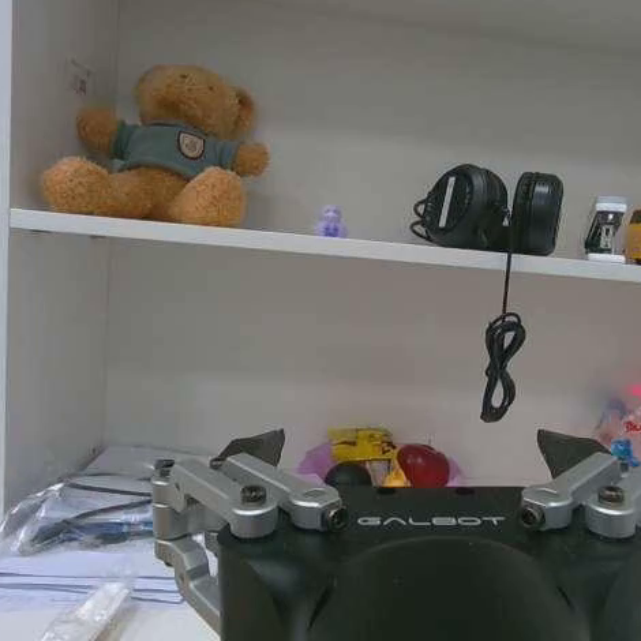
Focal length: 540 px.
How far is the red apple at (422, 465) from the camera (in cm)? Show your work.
Physical size ≈ 6.3 cm
Opposite edges: (401, 465), (449, 465)
Size in the image = 449 - 401 = 48 px
Distance = focal length × physical size / size in the image = 540 × 6.3 / 48 = 70.9 cm
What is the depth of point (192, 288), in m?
0.77
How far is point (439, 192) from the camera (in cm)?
62.1
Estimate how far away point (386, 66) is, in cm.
76.6
